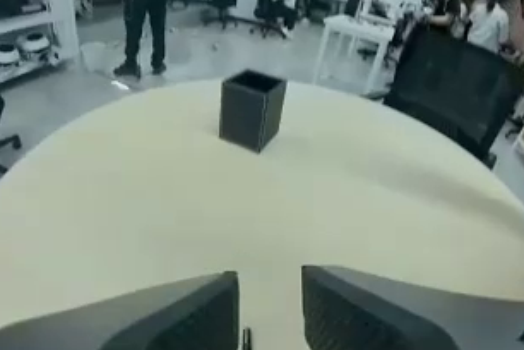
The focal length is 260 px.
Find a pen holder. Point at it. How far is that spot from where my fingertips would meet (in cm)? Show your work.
Where the fingertips would meet: pixel (281, 258), depth ≈ 11.0 cm
Pen holder: pixel (252, 96), depth ≈ 41.8 cm
Forward = object depth - fingertip depth = 41.8 - 11.0 = 30.8 cm
Right of the fingertips ≈ -2.6 cm
Down from the fingertips ≈ -12.4 cm
Distance = sqrt(forward^2 + right^2 + down^2) = sqrt(30.8^2 + (-2.6)^2 + (-12.4)^2) = 33.3 cm
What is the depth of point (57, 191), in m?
0.33
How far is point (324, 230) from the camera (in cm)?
34.4
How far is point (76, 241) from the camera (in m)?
0.27
